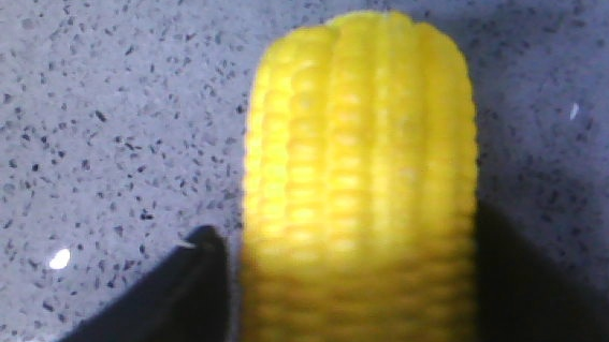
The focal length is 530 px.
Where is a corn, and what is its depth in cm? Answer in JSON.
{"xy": [361, 177], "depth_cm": 10.0}
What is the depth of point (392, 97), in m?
0.102
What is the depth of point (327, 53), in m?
0.106
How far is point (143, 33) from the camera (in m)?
0.151
